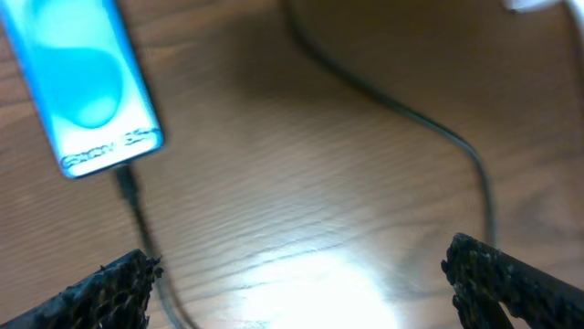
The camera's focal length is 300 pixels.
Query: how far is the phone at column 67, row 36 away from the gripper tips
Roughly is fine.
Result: Distance is 21 centimetres.
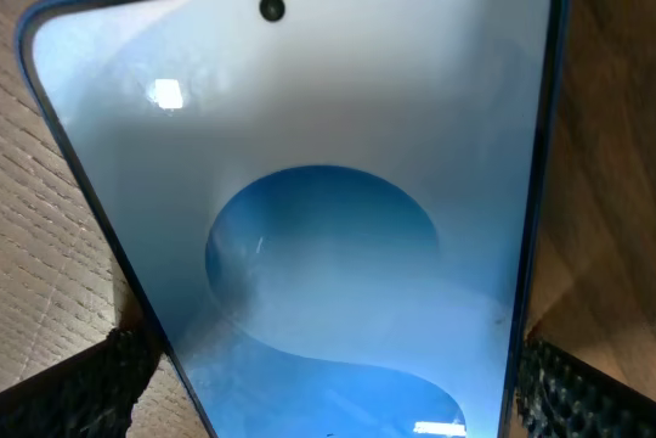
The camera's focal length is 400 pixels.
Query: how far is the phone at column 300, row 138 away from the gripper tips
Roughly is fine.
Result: Distance is 6 centimetres.
